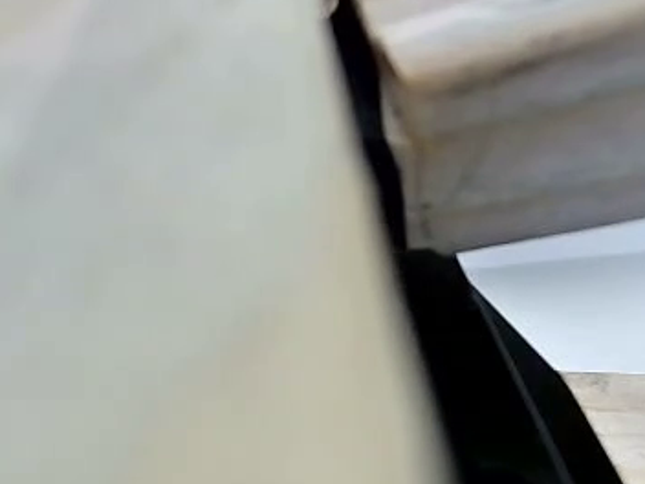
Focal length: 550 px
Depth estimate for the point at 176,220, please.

The depth is 0.075 m.

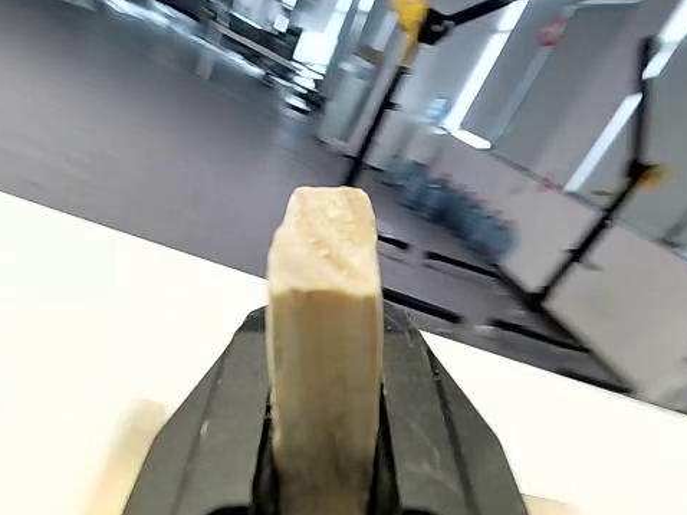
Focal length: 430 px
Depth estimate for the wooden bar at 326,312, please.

The depth is 0.056 m.

